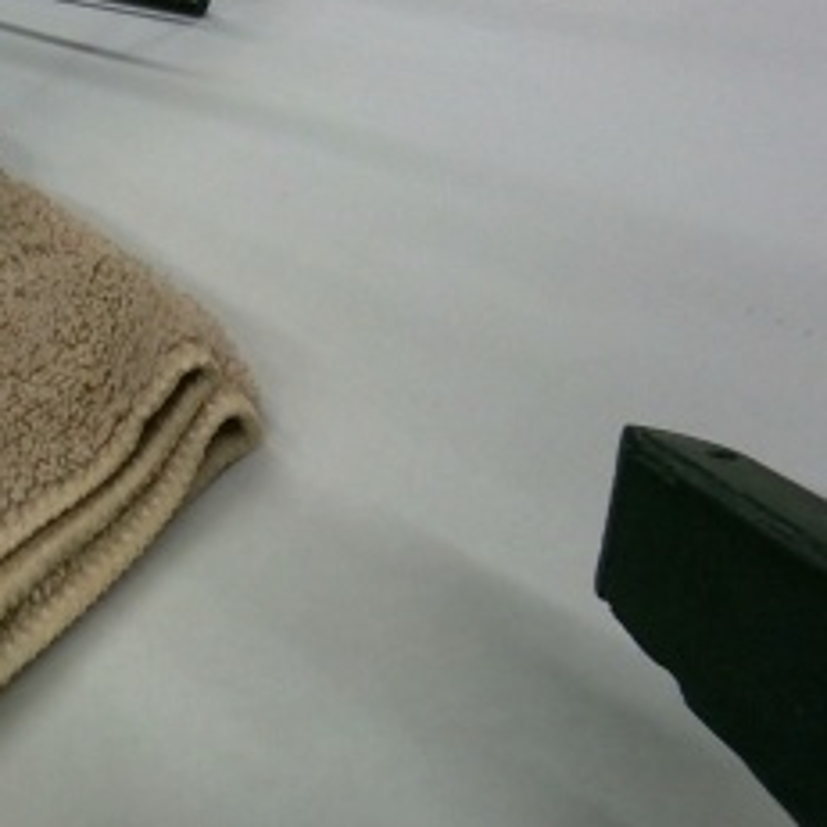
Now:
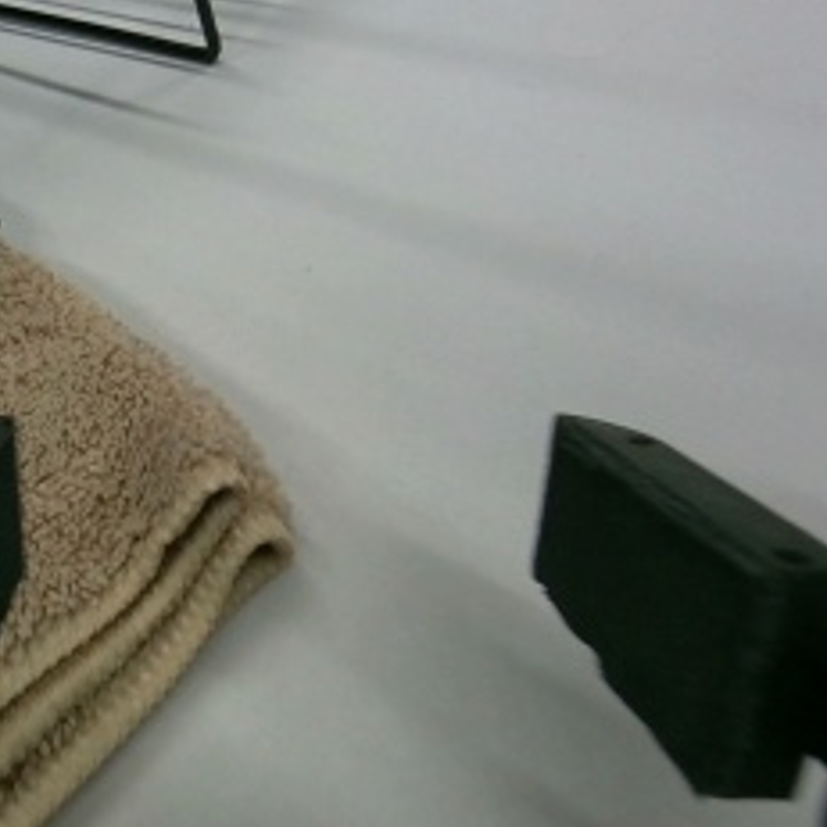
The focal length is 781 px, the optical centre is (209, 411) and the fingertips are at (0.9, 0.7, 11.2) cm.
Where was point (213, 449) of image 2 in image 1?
[188, 335]
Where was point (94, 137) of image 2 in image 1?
[91, 85]
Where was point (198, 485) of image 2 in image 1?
[174, 365]
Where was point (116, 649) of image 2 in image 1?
[100, 513]
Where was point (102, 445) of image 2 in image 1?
[90, 341]
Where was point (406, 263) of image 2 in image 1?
[376, 188]
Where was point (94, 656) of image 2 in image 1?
[80, 519]
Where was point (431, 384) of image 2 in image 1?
[394, 290]
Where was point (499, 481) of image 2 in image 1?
[453, 371]
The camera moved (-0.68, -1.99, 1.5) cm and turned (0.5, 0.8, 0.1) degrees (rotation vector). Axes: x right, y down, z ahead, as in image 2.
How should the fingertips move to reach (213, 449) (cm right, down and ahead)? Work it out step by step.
In image 1: (188, 335)
Lens distortion: small
Corrected for the turn = (188, 335) rotated by (-0.5, -0.8, -0.1) degrees = (177, 342)
Shift in y = 342 − 449 = -107 px
Pixels from centre = 342 − 411 = -69 px
Depth = (focal length × move down − pixels from centre × move ahead) / shift = (781 × (-1.99) − (-69) × 1.5) / (-107) = (-1554.19 − (-103.5)) / (-107) = -1450.69 / (-107) = 13.6 cm
Right of the camera = (x − centre x) × depth / focal length = (213 − 209) × 13.6 / 781 = 0.1 cm
Down from the camera = (y − centre y) × depth / focal length = (449 − 411) × 13.6 / 781 = 0.7 cm
From the fingertips = (right, down, depth) − fingertips = (0.1, 0.7, 13.6) − (0.9, 0.7, 11.2) = (-0.8, 0.0, 2.4) cm
If I closed now, would that point be between the fingertips? no
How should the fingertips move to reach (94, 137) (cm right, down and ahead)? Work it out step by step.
In image 1: (91, 85)
Lens distortion: small
Corrected for the turn = (91, 85) rotated by (-0.5, -0.8, -0.1) degrees = (80, 92)
Shift in y = 92 − 137 = -45 px
Pixels from centre = 92 − 411 = -319 px
Depth = (focal length × move down − pixels from centre × move ahead) / shift = (781 × (-1.99) − (-319) × 1.5) / (-45) = (-1554.19 − (-478.5)) / (-45) = -1075.69 / (-45) = 23.9 cm
Right of the camera = (x − centre x) × depth / focal length = (94 − 209) × 23.9 / 781 = -3.5 cm
Down from the camera = (y − centre y) × depth / focal length = (137 − 411) × 23.9 / 781 = -8.4 cm
From the fingertips = (right, down, depth) − fingertips = (-3.5, -8.4, 23.9) − (0.9, 0.7, 11.2) = (-4.4, -9.1, 12.7) cm
If I closed now, would that point be between the fingertips? no
